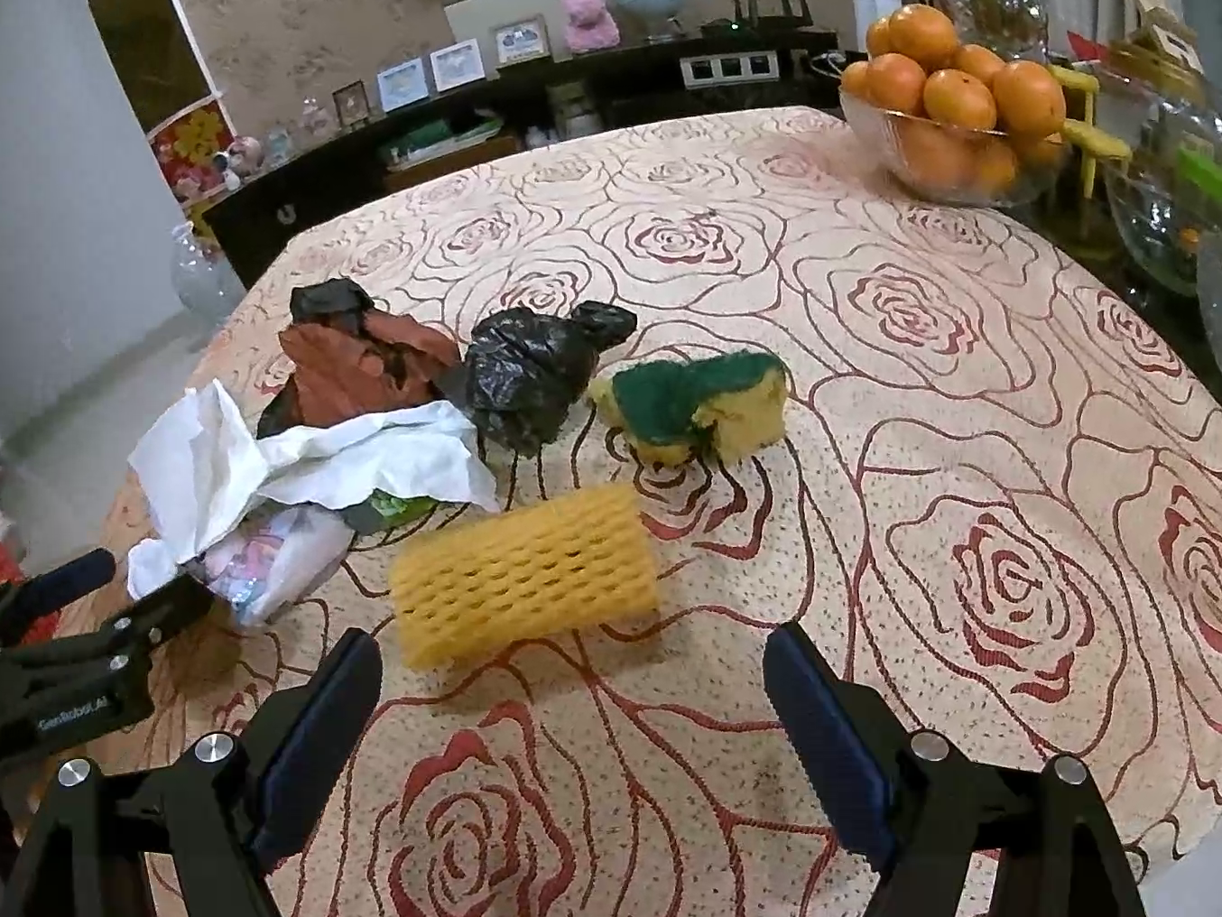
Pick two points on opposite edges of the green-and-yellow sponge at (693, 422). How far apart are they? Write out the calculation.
Actual span: about 3.2 cm
Opposite edges: (686, 360), (697, 458)
Span in the image = sqrt((697 - 686)^2 + (458 - 360)^2) = 99 px
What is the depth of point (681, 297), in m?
0.265
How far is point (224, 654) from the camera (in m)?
0.184
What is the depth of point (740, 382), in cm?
15.3
